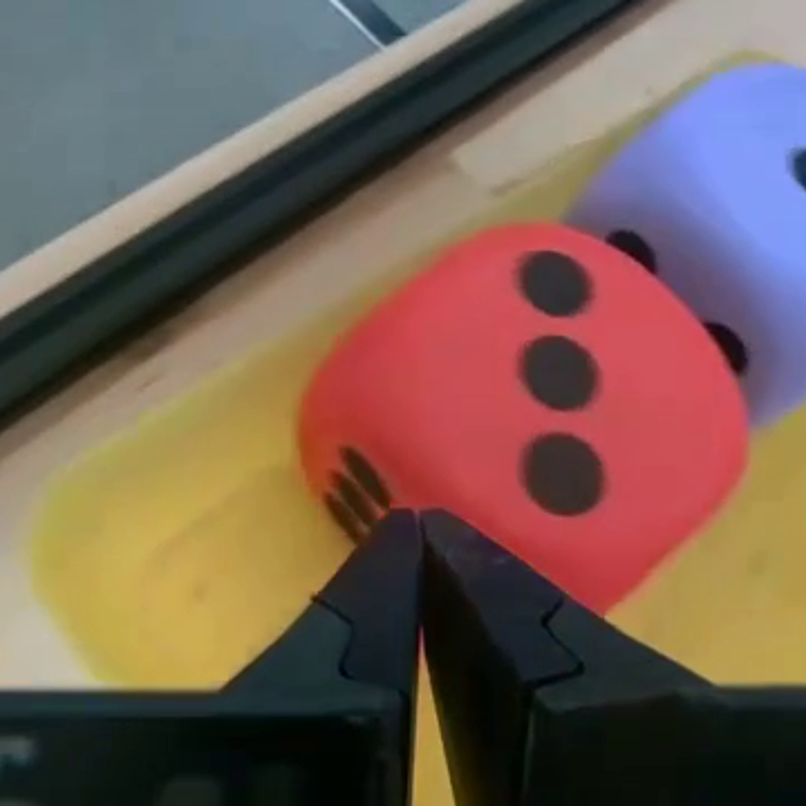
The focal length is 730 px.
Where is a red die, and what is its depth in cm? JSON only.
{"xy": [525, 404], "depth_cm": 14.1}
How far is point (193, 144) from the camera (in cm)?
129.6
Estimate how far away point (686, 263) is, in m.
0.179
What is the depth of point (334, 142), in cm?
24.2
